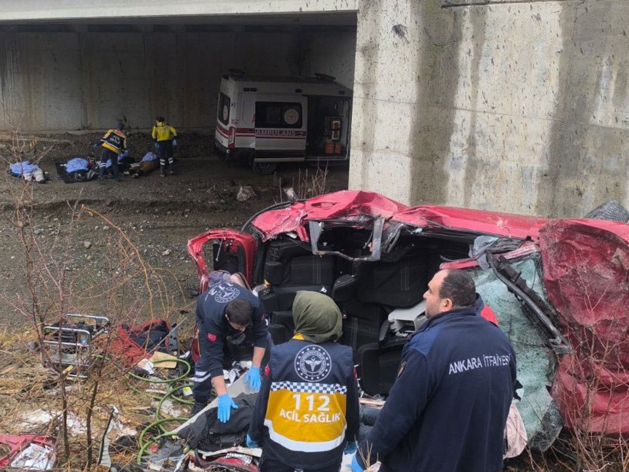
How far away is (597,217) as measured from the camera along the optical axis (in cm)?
514

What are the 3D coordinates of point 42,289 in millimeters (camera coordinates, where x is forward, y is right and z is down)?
(8867, -3731, 734)

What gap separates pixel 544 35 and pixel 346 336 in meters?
3.38

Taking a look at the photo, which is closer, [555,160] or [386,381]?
[386,381]

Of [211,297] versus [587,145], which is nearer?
[211,297]

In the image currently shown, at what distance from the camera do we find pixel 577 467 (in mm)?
3567

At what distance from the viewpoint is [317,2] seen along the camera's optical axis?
7994mm

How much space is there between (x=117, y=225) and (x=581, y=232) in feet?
30.7

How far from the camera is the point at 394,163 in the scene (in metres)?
7.71

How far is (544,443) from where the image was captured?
4193 millimetres

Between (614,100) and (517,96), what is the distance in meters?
0.95

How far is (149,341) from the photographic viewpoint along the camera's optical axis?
249 inches

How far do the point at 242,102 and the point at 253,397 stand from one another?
1134 centimetres

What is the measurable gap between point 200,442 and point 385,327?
1.87 meters

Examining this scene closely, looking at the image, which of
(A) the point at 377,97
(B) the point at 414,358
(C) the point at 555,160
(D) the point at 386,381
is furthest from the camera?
(A) the point at 377,97

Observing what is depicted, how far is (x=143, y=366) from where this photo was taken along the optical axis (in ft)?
18.9

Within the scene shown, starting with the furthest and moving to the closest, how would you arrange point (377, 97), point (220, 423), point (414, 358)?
point (377, 97)
point (220, 423)
point (414, 358)

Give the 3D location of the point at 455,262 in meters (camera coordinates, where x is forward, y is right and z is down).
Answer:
(4.86, 1.05, 0.20)

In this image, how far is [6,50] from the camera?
17.8 metres

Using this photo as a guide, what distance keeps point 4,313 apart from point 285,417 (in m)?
6.66

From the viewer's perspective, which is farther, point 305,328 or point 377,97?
point 377,97

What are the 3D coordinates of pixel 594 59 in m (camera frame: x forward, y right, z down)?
(5.83, 2.49, -1.56)

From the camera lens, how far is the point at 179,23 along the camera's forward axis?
12.5m
